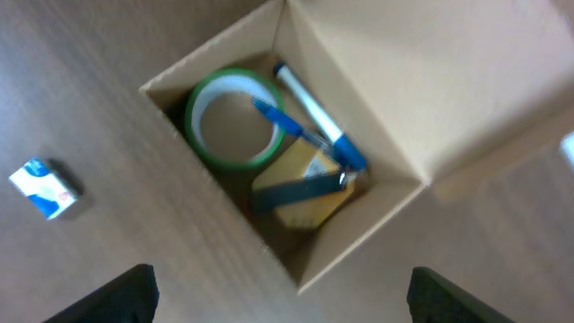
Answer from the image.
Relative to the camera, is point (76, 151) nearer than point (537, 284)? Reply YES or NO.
YES
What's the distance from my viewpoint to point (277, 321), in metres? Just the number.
0.331
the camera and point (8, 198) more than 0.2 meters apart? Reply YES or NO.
YES
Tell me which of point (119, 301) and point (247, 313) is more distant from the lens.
point (247, 313)
